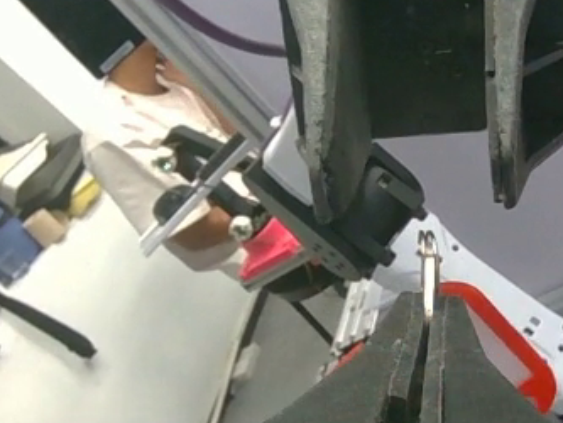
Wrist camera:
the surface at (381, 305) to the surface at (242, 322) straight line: 236cm
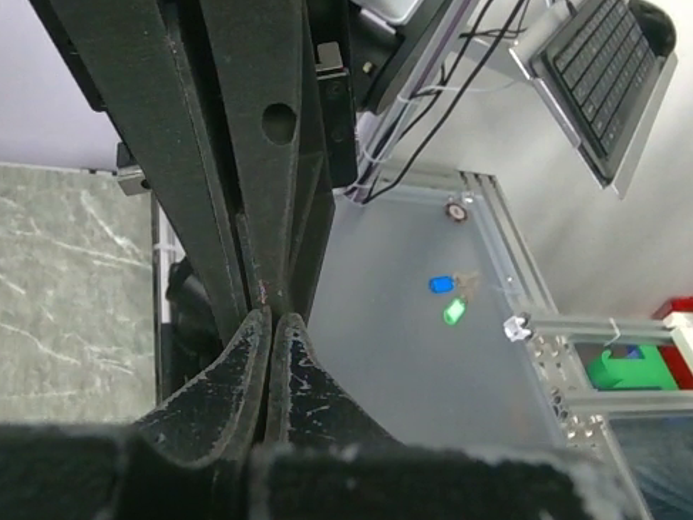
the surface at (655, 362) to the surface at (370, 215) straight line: 48cm
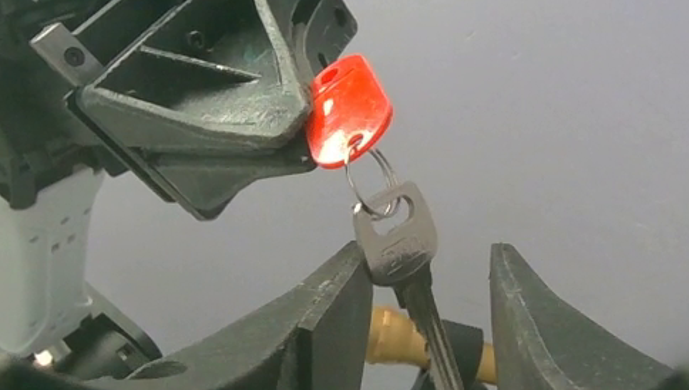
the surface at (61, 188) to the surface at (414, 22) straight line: 40cm
